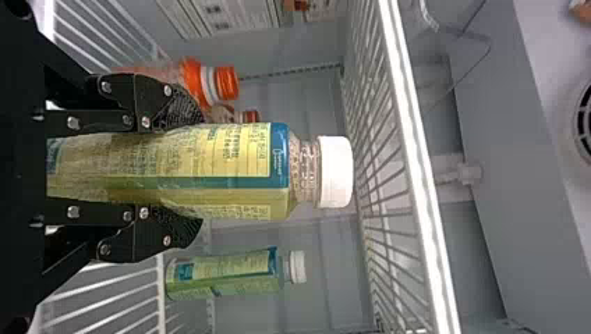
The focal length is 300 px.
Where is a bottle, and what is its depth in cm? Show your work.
Location: (252, 273)
Edge pixels: (167, 278), (304, 267)
Size in pixels = √((304 − 167)² + (278 − 267)²) = 137 px
Physical size ≈ 17.1 cm
Distance = focal length × physical size ÷ size in pixels = 300 × 17.1 ÷ 137 = 37.4 cm
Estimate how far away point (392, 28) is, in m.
0.224
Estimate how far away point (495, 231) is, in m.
0.464
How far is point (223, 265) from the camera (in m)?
0.374
